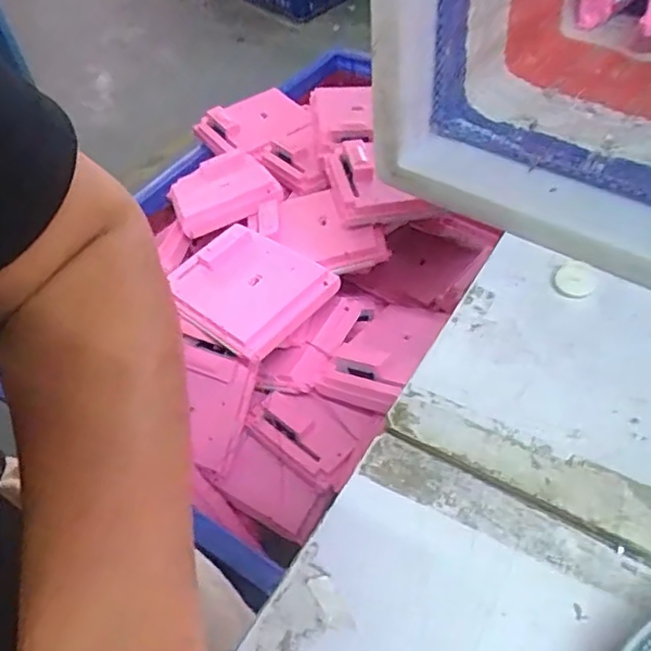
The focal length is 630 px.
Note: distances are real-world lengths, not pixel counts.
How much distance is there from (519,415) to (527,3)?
33.1 cm

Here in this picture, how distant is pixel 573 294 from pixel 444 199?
110 millimetres

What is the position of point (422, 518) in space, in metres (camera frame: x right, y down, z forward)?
(0.046, 0.092, 0.300)

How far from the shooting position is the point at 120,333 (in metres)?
0.274

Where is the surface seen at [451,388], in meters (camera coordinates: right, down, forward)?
(0.067, 0.034, 0.335)

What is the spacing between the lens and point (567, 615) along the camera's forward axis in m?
0.266

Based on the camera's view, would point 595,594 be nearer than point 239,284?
Yes

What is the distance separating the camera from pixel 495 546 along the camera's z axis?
0.950 feet

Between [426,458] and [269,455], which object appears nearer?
[426,458]

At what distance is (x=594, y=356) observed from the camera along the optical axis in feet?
1.120

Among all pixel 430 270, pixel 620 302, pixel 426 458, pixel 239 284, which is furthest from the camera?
pixel 430 270

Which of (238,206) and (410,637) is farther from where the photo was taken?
(238,206)

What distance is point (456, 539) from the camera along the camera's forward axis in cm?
29.2

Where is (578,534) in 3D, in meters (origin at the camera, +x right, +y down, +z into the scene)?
(0.115, 0.095, 0.286)

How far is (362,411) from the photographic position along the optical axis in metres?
0.649

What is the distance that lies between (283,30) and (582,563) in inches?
77.22

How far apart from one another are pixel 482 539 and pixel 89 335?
198 mm

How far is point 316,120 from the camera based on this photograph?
0.897 m

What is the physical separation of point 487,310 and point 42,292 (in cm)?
23.9

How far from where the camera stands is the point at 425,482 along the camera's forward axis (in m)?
0.311

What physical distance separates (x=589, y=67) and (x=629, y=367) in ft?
0.919

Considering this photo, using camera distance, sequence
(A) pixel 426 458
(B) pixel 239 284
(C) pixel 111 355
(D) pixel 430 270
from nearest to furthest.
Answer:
(C) pixel 111 355
(A) pixel 426 458
(B) pixel 239 284
(D) pixel 430 270

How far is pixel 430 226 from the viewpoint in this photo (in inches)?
30.94
